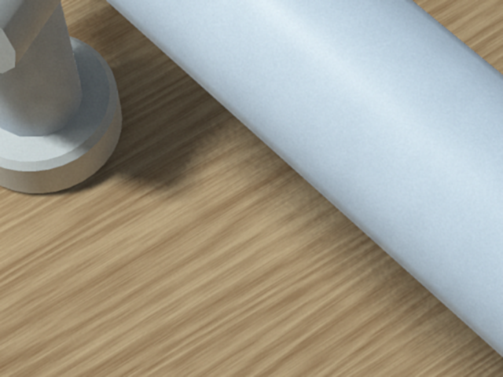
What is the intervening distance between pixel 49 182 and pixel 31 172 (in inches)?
0.65

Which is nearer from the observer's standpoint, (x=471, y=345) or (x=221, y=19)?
(x=221, y=19)

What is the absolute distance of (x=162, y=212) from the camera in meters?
0.74

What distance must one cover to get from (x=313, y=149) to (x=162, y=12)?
5.6cm

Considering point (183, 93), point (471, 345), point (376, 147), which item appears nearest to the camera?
point (376, 147)

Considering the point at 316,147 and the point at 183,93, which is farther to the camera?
the point at 183,93

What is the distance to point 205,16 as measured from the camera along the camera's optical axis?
13.12 inches

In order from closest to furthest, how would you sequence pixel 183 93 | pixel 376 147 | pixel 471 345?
pixel 376 147 → pixel 471 345 → pixel 183 93

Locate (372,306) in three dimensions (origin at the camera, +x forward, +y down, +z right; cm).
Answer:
(70.8, 6.6, 6.7)

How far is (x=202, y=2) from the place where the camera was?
13.10 inches

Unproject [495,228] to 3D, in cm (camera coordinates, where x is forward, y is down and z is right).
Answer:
(30.5, 1.0, 5.8)

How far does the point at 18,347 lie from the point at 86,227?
80 millimetres

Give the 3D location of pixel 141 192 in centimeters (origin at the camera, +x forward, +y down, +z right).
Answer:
(74.2, 0.3, -6.4)

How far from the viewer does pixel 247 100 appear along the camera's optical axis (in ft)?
1.10

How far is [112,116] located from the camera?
0.73m

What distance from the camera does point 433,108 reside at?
31.3 cm

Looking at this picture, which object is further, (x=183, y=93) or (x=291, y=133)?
(x=183, y=93)

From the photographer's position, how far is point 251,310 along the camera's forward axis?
2.321ft

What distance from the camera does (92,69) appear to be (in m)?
0.74

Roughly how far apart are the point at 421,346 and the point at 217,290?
0.384ft

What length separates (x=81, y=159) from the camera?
2.368 ft

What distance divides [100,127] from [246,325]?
13.9 cm

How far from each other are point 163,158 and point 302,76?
1.428ft
